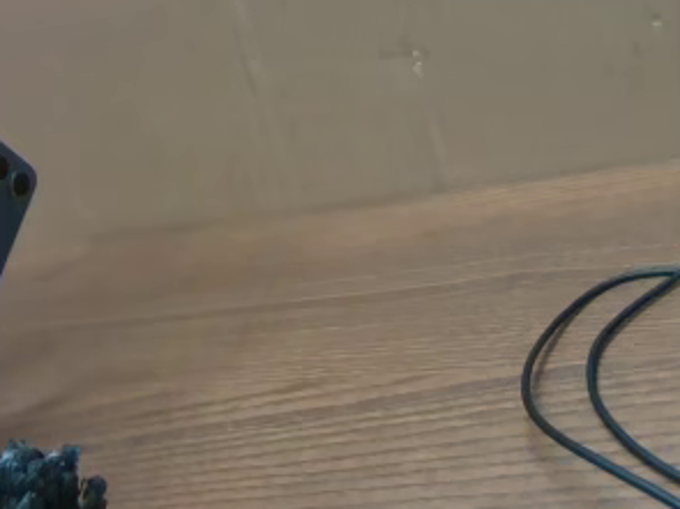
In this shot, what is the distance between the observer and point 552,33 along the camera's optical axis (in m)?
0.559

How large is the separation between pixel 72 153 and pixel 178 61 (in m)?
0.163

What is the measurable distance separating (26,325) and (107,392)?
0.580ft

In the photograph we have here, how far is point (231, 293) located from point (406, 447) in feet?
0.841

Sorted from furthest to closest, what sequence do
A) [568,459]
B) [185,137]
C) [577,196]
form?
[185,137] → [577,196] → [568,459]

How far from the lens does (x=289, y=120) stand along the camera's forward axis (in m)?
0.673

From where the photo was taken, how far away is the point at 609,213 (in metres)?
0.527

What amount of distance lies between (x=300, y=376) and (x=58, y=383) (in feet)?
0.631

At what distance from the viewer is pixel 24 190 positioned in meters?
0.405

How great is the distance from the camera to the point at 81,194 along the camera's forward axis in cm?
78.8

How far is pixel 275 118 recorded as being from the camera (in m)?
0.676

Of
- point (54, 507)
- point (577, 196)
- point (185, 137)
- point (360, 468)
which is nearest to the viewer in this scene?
point (54, 507)

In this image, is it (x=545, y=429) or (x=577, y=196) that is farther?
(x=577, y=196)

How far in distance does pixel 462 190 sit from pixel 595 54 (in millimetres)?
160

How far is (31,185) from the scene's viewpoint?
1.336 feet

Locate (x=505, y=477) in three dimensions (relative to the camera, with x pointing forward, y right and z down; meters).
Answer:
(0.342, 0.077, 0.103)

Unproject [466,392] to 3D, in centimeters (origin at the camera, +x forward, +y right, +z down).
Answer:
(40.4, 7.0, 7.4)

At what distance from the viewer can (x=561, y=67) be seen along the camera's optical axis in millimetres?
569

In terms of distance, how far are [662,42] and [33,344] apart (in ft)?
1.772

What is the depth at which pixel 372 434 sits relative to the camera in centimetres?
39.9

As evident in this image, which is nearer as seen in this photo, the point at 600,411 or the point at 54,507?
the point at 54,507

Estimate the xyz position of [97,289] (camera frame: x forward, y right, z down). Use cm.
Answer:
(68.5, -20.6, 2.9)

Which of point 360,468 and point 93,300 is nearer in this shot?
point 360,468
